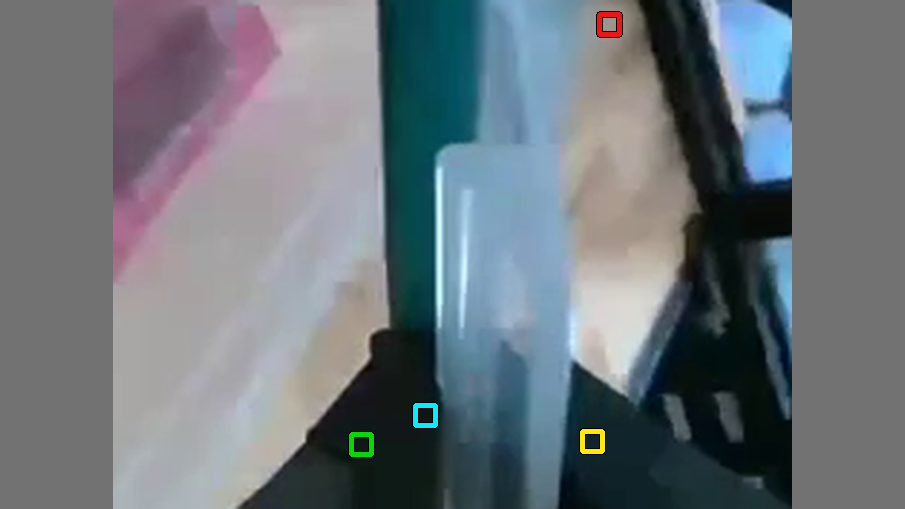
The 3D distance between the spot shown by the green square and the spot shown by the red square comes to 55.6 centimetres.
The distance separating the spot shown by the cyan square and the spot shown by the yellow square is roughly 1.4 centimetres.
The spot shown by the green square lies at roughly 7.4 centimetres from the camera.
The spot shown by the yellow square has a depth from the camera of 7.6 centimetres.
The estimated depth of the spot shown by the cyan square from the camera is 8.0 centimetres.
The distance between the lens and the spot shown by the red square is 59.5 centimetres.
